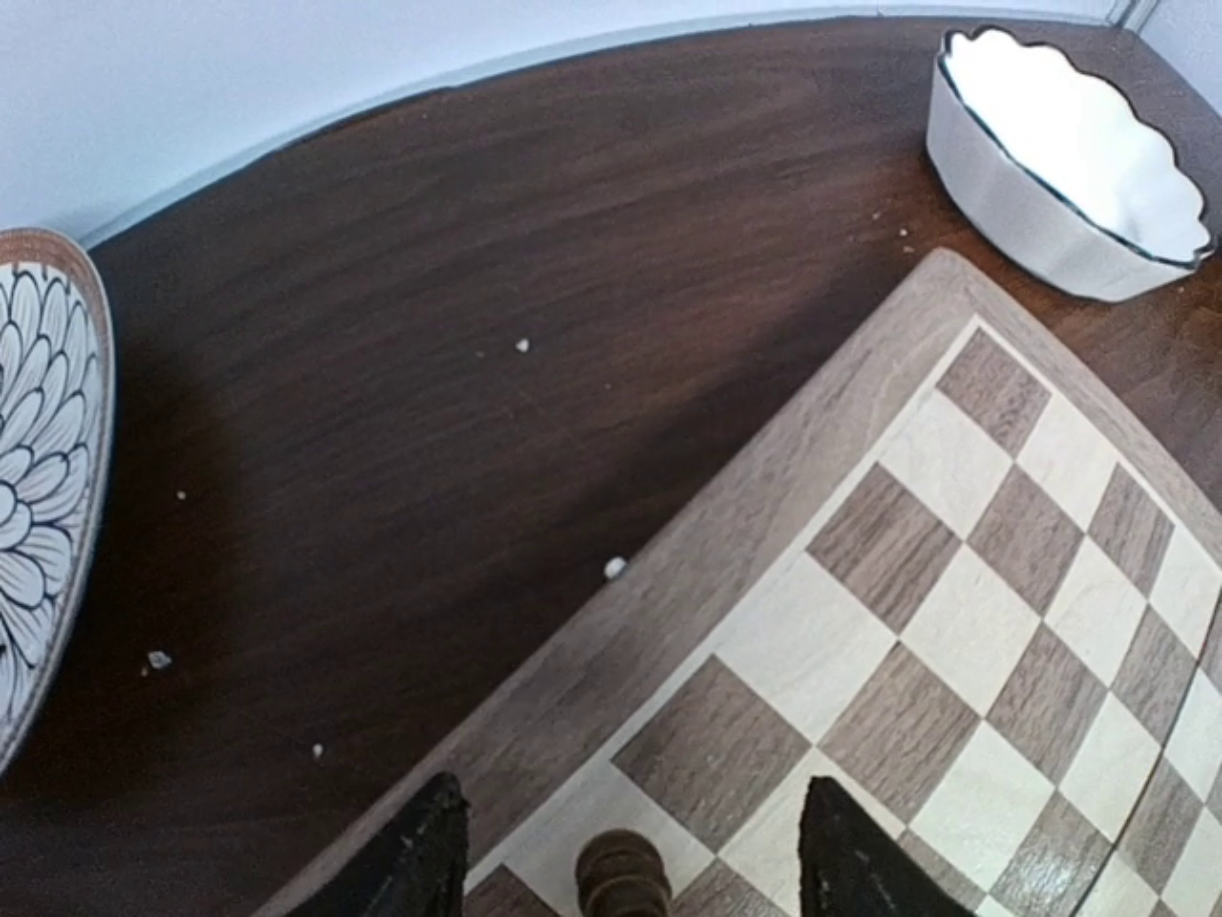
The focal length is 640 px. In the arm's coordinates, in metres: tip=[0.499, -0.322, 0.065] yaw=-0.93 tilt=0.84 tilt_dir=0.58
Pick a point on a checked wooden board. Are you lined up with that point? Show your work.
Checked wooden board: pixel (940, 597)
Going straight down, the gripper lands at: (627, 796)
Gap right in the image ≈ 0.072 m
Gap up in the image ≈ 0.040 m
Image right, in the arm's axes = (cos(yaw), sin(yaw)) = (cos(-0.93), sin(-0.93)) = (0.598, -0.802)
Image up, in the arm's axes = (-sin(yaw), cos(yaw)) = (0.802, 0.598)
Move = gap right × image right + gap up × image up = 0.072 × (0.598, -0.802) + 0.040 × (0.802, 0.598) = (0.075, -0.034) m
Target = tip + move = (0.499, -0.322) + (0.075, -0.034) = (0.574, -0.356) m
Length of the move = √(0.075² + (-0.034)²) = 0.082 m
Lined up (within 0.02 m)? 0.082 ≥ 0.02, so no
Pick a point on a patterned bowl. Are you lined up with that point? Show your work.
Patterned bowl: pixel (1045, 157)
Going straight down, the gripper lands at: (627, 796)
Gap right in the image ≈ 0.193 m
Gap up in the image ≈ 0.240 m
Image right, in the arm's axes = (cos(yaw), sin(yaw)) = (cos(-0.93), sin(-0.93)) = (0.598, -0.802)
Image up, in the arm's axes = (-sin(yaw), cos(yaw)) = (0.802, 0.598)
Move = gap right × image right + gap up × image up = 0.193 × (0.598, -0.802) + 0.240 × (0.802, 0.598) = (0.308, -0.011) m
Target = tip + move = (0.499, -0.322) + (0.308, -0.011) = (0.807, -0.333) m
Length of the move = √(0.308² + (-0.011)²) = 0.308 m
Lined up (within 0.02 m)? 0.308 ≥ 0.02, so no
